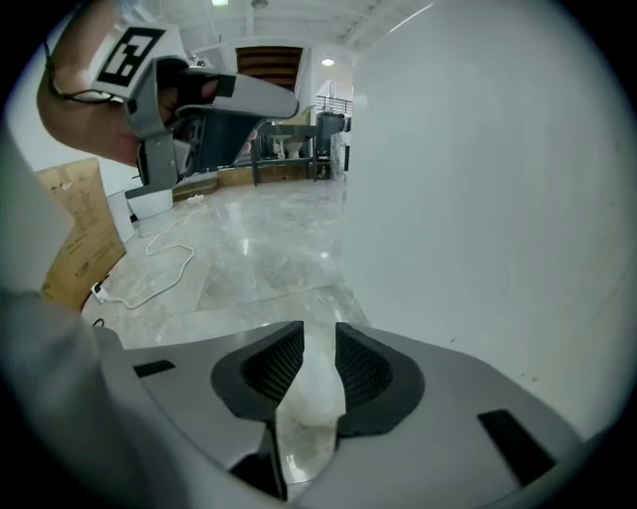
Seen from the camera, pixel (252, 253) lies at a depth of 0.57 meters.
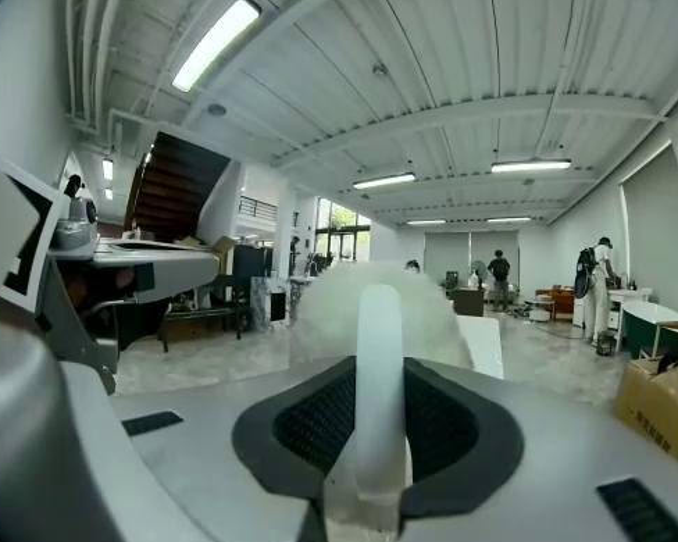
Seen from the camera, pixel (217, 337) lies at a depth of 2.78 meters.
